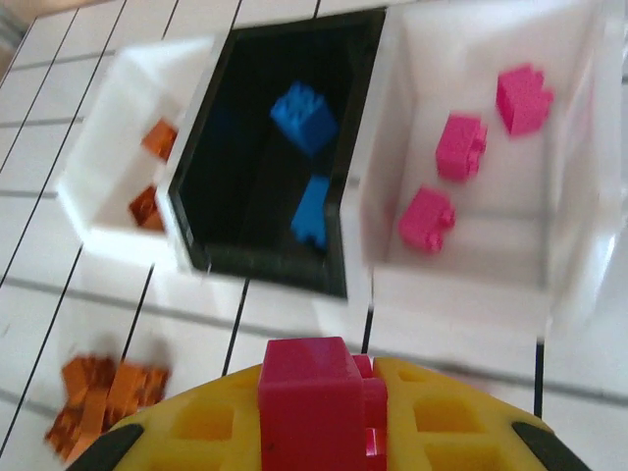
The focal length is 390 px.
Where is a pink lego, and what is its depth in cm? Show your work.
Pixel: (306, 392)
Edges: (258, 404), (387, 404)
Size in pixels = 387 - 258 = 129 px
Actual size: about 2.3 cm
Distance = focal length * actual size / size in pixels = 390 * 2.3 / 129 = 7.0 cm
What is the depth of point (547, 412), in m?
0.206
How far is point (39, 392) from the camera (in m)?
0.339
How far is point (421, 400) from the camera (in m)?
0.070
